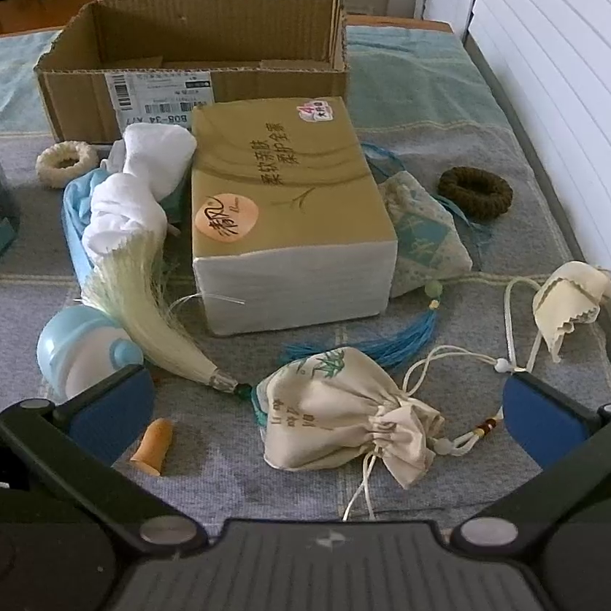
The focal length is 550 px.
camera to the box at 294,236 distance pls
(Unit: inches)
9.8 in.
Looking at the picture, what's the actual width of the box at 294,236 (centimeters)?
Best guess: 9.2 cm.
